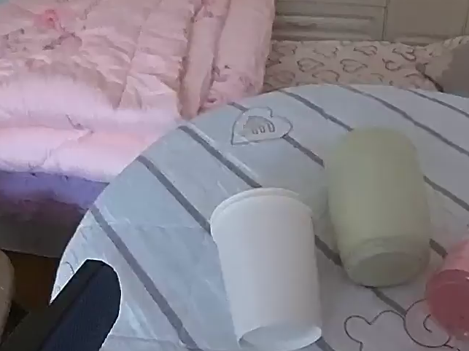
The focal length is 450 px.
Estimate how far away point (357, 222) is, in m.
0.295
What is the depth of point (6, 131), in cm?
81.5
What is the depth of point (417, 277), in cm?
31.5
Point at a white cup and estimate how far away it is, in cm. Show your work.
Location: (261, 228)
Edges: (223, 276), (316, 264)
Apparent size = √((316 − 223)² + (276 − 264)²) = 94 px
True size ≈ 5.9 cm
Distance = focal length × true size / apparent size = 450 × 5.9 / 94 = 28.2 cm
